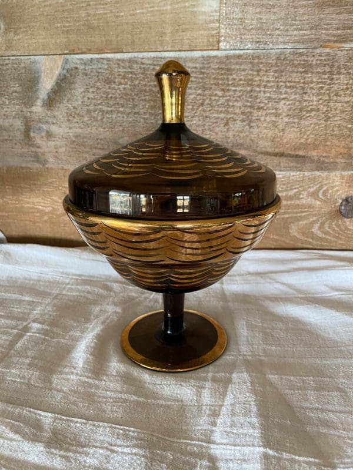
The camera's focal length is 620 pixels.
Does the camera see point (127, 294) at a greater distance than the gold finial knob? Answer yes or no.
yes
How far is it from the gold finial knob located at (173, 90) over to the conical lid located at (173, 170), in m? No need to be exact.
0.07
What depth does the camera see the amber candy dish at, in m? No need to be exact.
0.40
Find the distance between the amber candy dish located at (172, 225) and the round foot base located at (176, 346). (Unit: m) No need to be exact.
0.15
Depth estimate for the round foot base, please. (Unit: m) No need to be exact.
0.51
